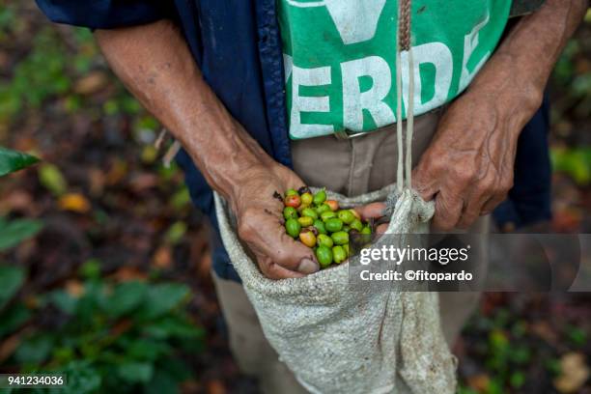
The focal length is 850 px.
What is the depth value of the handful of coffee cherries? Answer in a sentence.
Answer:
In this image, the depth of the handful of coffee cherries is roughly 99.8 centimeters.
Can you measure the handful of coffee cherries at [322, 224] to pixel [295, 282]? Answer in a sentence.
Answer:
A string stretched from the handful of coffee cherries at [322, 224] to pixel [295, 282] would measure 8.3 centimeters.
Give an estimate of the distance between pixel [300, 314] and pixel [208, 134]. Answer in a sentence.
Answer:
The actual distance between pixel [300, 314] and pixel [208, 134] is close to 25.4 centimeters.
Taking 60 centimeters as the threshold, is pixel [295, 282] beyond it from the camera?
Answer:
Yes
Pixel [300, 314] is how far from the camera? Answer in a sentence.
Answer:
The scene depth at pixel [300, 314] is 98.7 centimeters.
